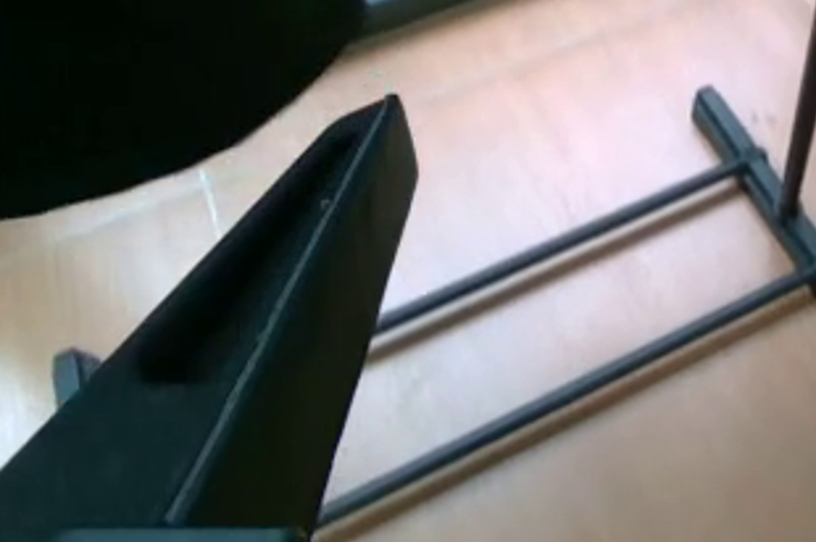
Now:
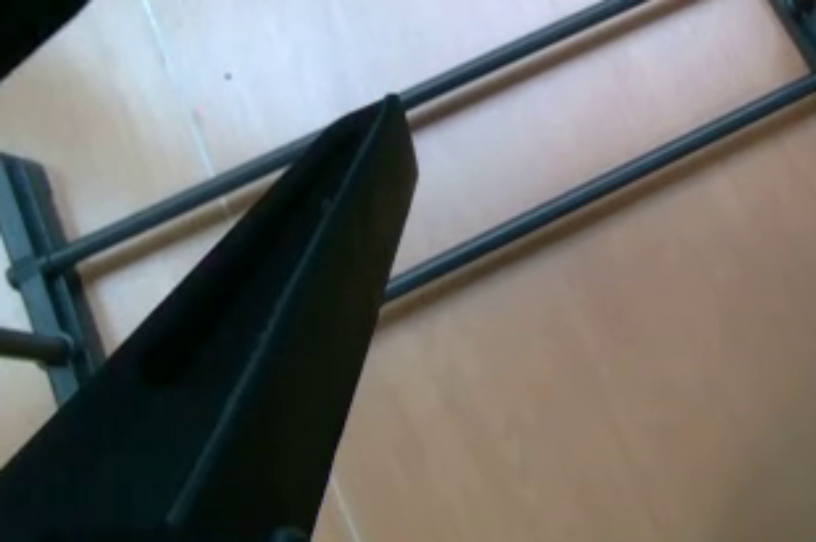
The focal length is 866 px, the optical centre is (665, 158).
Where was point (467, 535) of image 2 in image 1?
out of view
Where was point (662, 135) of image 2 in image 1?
[665, 328]
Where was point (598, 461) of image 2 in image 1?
out of view
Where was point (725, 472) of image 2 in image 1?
out of view
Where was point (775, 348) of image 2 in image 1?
[777, 526]
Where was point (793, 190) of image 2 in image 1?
[787, 375]
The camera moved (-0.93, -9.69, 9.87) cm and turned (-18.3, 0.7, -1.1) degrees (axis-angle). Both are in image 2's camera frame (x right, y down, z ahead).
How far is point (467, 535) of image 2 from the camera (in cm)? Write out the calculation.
In image 1: out of view, so can't triangulate
Estimated depth ≈ 73.1 cm
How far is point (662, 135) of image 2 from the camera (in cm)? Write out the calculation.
In image 1: (665, 328)
Lens distortion: small
Without the rotation = (665, 328) rotated by (18.3, -0.7, 1.1) degrees = (654, 49)
Disparity in y = 49 - 135 = -86 px
Pixels from centre = 49 - 158 = -109 px
Depth = (focal length · move down - pixels from centre · move ahead) / disparity = (866 · (-9.69) - (-109) · 9.87) / (-86) = (-8391.54 - (-1075.83)) / (-86) = -7315.71 / (-86) = 85.1 cm
